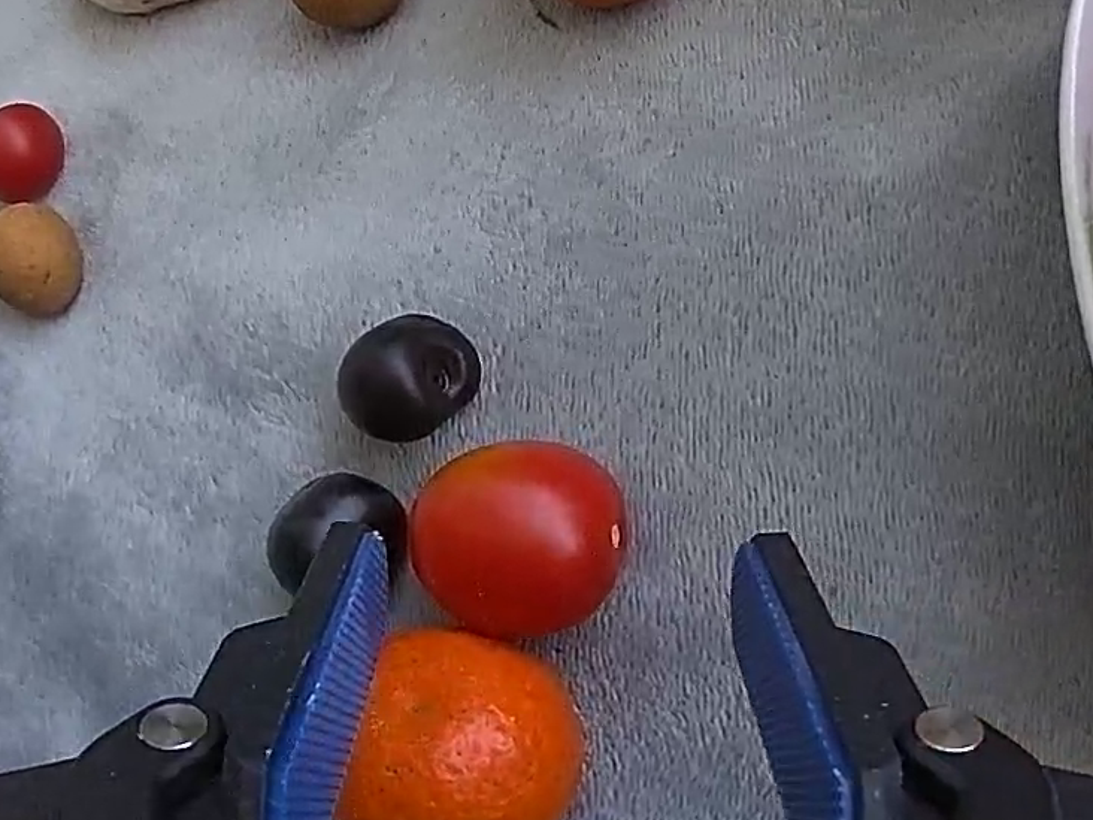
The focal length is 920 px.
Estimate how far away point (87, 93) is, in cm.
21.3
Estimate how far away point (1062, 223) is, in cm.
13.5
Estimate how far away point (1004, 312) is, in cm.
13.5
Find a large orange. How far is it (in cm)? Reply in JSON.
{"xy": [465, 768], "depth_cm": 11.6}
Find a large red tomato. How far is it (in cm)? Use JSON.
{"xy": [523, 525], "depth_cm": 12.9}
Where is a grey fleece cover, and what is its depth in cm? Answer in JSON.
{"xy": [747, 242], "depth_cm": 15.1}
